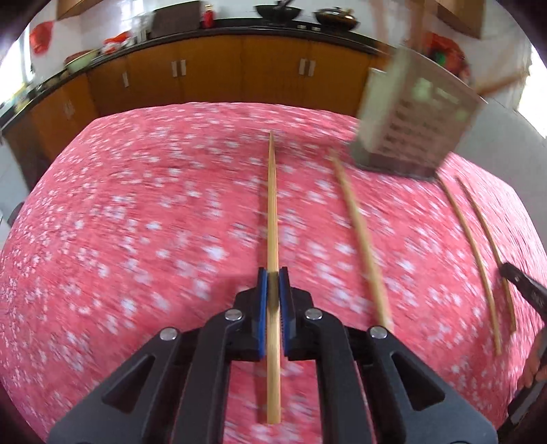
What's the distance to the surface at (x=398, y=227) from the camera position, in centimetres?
Roughly 17 centimetres.
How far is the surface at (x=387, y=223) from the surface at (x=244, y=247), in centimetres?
Straight line: 13 centimetres.
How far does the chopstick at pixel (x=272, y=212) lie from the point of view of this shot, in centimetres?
Depth: 16 centimetres.
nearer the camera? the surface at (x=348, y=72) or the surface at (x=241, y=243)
Looks like the surface at (x=241, y=243).
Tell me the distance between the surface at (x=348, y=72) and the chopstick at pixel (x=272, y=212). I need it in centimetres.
135 centimetres or so.
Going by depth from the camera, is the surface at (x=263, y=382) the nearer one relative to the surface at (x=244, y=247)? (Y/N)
Y
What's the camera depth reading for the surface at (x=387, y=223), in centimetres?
Looks like 17 centimetres.
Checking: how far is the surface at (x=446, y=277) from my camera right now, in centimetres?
14 centimetres, roughly.
